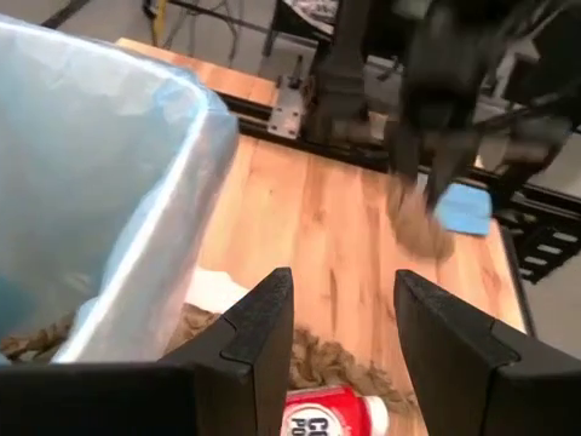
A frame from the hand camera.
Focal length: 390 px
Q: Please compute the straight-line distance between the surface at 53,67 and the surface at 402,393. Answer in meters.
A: 0.474
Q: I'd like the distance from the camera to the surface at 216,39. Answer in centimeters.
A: 225.1
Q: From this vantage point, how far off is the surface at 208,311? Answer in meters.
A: 0.478
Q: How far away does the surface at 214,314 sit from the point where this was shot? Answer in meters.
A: 0.477
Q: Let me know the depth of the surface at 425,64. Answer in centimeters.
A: 28.0
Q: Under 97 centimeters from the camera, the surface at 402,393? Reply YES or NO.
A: YES.
